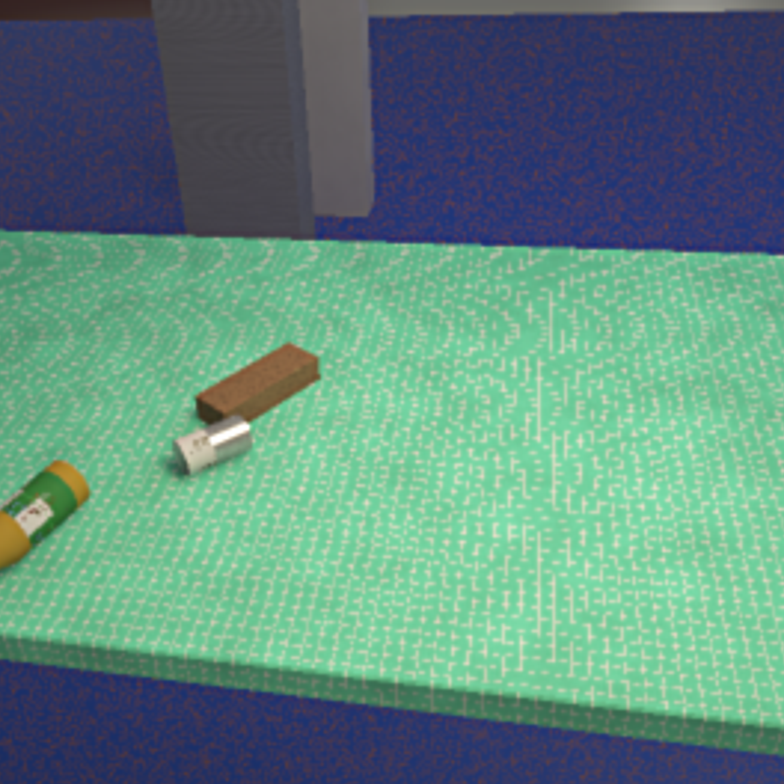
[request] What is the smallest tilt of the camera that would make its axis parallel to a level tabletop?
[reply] 36 degrees
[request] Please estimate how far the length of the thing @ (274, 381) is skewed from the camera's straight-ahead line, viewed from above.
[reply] 43 degrees
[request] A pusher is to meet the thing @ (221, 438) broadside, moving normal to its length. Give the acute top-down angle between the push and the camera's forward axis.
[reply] 35 degrees
